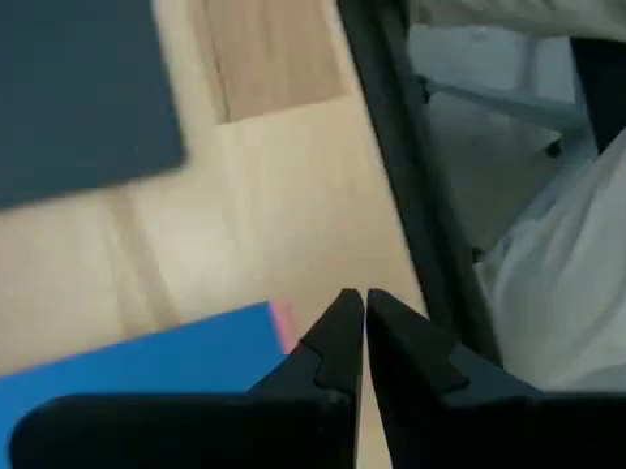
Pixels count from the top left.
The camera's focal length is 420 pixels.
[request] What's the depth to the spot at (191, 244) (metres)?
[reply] 0.141 metres
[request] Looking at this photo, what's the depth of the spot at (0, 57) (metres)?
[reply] 0.146 metres
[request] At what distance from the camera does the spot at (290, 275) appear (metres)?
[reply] 0.142 metres
